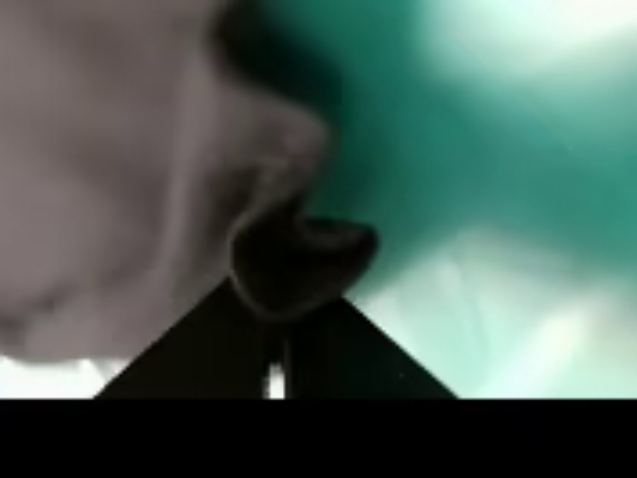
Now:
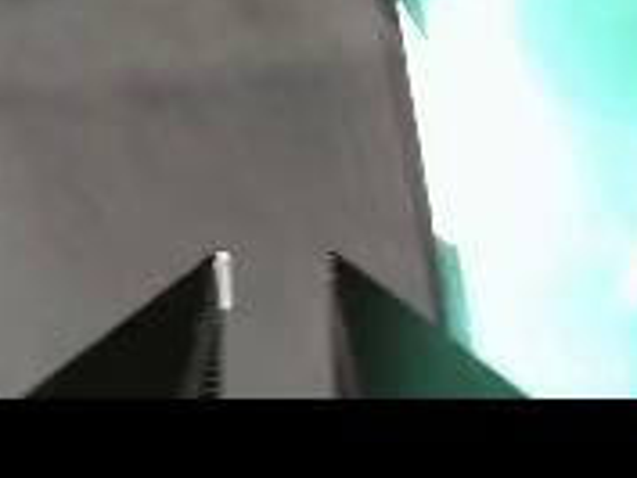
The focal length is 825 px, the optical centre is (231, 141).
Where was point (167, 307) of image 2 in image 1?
on the gripper
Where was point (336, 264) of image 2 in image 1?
on the gripper
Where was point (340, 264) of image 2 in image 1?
on the gripper
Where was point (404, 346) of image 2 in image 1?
on the gripper
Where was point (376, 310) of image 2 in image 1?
on the gripper
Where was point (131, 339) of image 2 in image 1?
on the gripper
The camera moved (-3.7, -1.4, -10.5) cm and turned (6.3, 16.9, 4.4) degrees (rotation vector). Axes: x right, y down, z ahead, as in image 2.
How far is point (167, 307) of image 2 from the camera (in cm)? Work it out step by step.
Match in image 1: it moves with the camera, so can't triangulate
Estimated depth ~ 13.7 cm
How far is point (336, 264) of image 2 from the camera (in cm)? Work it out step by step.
Match in image 1: it moves with the camera, so can't triangulate
Estimated depth ~ 15.6 cm
